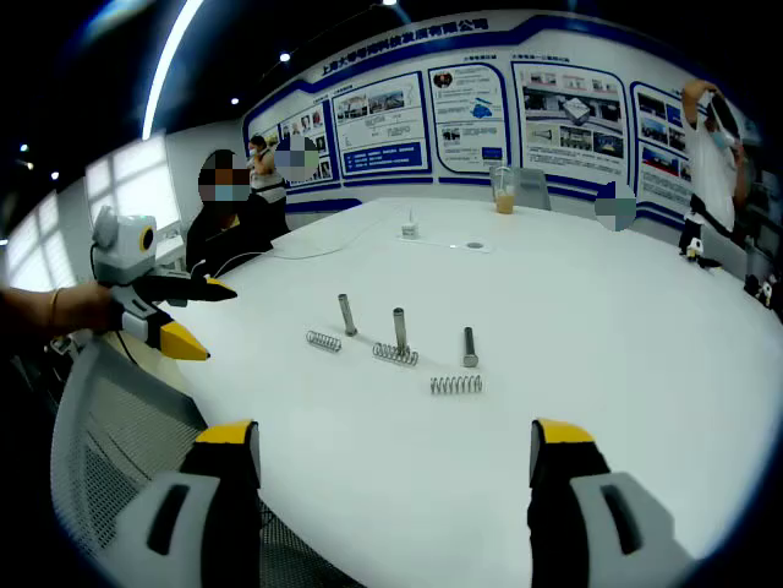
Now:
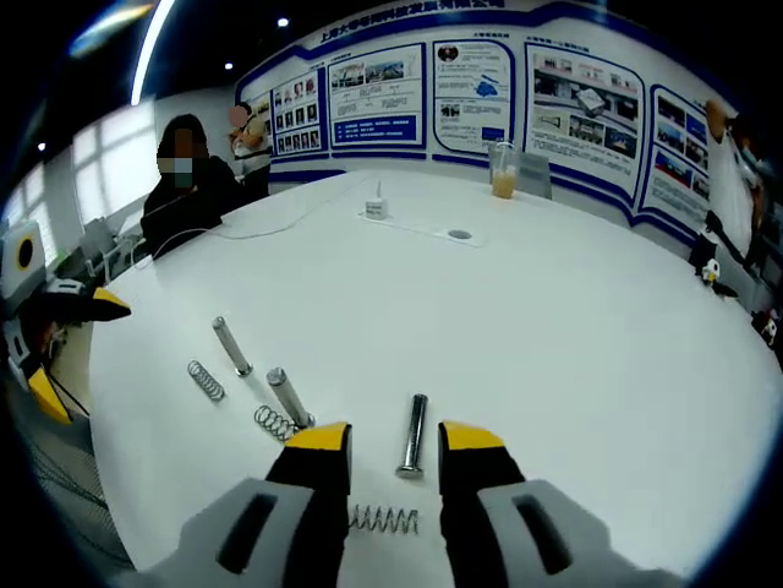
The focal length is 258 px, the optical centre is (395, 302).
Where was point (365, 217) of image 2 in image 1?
[401, 238]
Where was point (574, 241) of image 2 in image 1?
[563, 241]
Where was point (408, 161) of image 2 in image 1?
[416, 185]
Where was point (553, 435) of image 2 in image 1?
[548, 345]
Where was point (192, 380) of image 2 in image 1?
[310, 343]
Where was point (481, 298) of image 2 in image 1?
[495, 282]
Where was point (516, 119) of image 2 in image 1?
[512, 136]
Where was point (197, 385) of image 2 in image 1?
[315, 345]
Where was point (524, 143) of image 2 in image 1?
[521, 159]
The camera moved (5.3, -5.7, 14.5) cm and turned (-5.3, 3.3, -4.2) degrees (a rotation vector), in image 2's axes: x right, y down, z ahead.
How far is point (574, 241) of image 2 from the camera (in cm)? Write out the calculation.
Match in image 1: (563, 241)
Lens distortion: too large to triangulate
Depth by eye ≈ 44.3 cm
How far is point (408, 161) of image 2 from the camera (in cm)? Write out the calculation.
Match in image 1: (416, 185)
Lens distortion: too large to triangulate
Depth by eye ≈ 216.8 cm
